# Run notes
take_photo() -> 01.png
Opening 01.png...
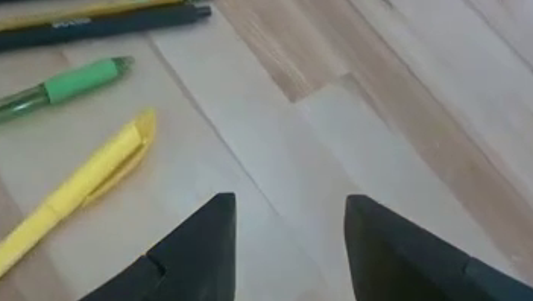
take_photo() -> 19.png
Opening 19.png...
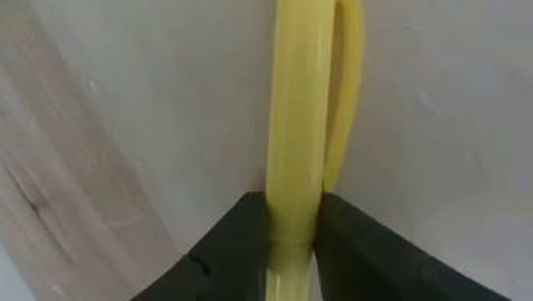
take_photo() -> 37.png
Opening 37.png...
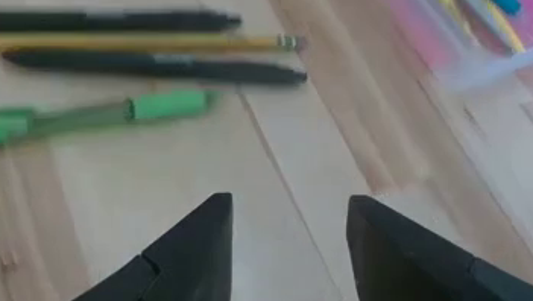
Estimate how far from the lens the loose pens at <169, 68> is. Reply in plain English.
I'd estimate 231 mm.

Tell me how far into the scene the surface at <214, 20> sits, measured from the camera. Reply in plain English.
Close to 259 mm.

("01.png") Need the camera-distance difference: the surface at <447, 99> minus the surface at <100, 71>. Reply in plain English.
by 59 mm

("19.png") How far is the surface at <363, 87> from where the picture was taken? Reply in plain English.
Looks like 96 mm.

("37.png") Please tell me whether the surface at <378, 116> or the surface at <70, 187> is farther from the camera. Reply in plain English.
The surface at <378, 116>, it's more distant.

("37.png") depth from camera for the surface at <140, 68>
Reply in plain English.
That's 226 mm.

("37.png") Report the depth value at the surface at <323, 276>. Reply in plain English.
Roughly 216 mm from the viewpoint.

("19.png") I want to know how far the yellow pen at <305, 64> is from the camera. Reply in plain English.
I'd say 91 mm.

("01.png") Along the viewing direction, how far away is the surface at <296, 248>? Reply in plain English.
The surface at <296, 248> sits about 231 mm away.

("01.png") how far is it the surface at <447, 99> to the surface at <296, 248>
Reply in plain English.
Estimated: 133 mm.

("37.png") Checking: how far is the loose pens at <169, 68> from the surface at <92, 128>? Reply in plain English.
Just about 48 mm.

